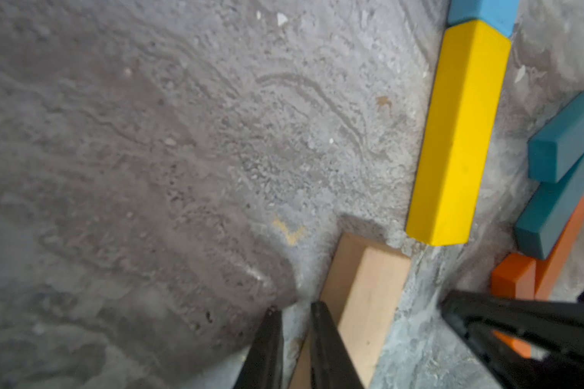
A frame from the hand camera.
The depth of the yellow block at x=475, y=50 is 10.4 centimetres.
The yellow block at x=475, y=50 is roughly 3.0 centimetres across.
